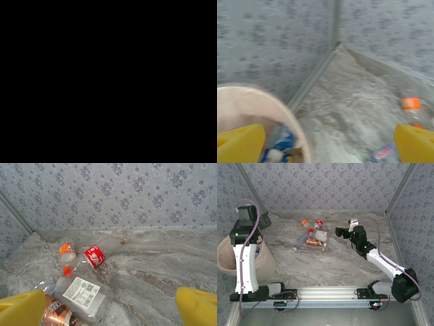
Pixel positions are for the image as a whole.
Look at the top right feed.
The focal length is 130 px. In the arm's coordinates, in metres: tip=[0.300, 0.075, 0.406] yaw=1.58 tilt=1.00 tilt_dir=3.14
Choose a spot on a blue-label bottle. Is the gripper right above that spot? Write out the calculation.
Blue-label bottle: pixel (283, 139)
Spot straight below the gripper: (326, 157)
Error right in the image ≈ -0.106 m
Error up in the image ≈ 0.031 m
Image right, in the arm's axes = (cos(yaw), sin(yaw)) = (cos(1.58), sin(1.58)) = (-0.009, 1.000)
Image up, in the arm's axes = (-sin(yaw), cos(yaw)) = (-1.000, -0.009)
Move = error right × image right + error up × image up = -0.106 × (-0.009, 1.000) + 0.031 × (-1.000, -0.009) = (-0.030, -0.106) m
Goal = tip + move = (0.300, 0.075) + (-0.030, -0.106) = (0.270, -0.031) m
Length of the move = √((-0.030)² + (-0.106)²) = 0.110 m
Lined up (within 0.02 m)? 0.110 ≥ 0.02, so no
